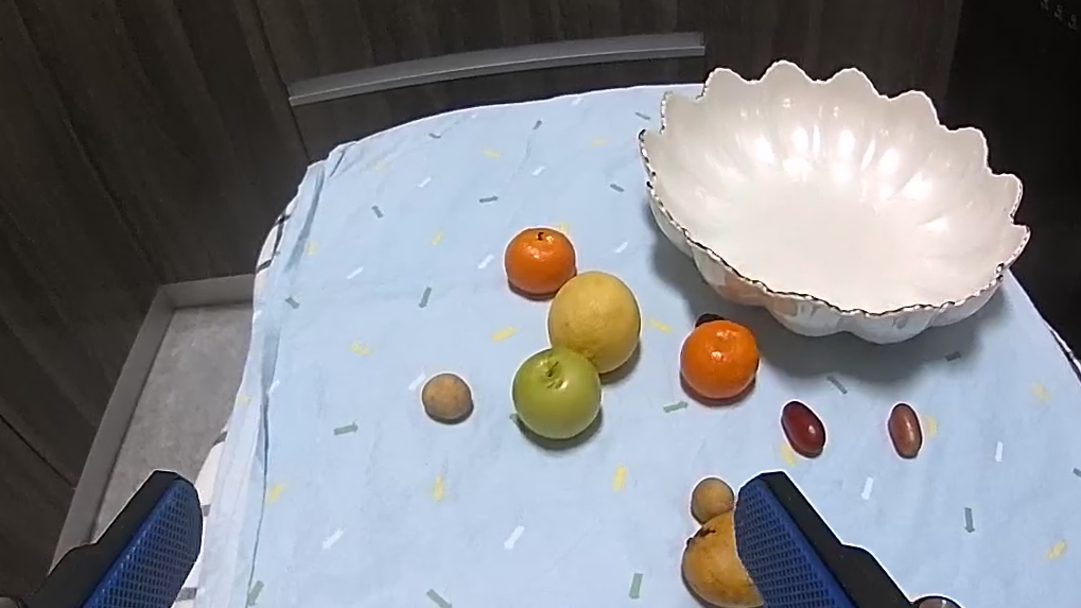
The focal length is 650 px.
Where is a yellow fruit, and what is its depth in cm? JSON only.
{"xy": [595, 314], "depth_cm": 35.7}
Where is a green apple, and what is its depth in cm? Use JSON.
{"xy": [555, 392], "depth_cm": 33.5}
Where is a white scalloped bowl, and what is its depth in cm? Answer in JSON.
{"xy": [832, 205], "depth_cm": 44.7}
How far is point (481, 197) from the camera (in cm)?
52.3
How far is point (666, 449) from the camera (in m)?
0.340
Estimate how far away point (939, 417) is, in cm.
30.9
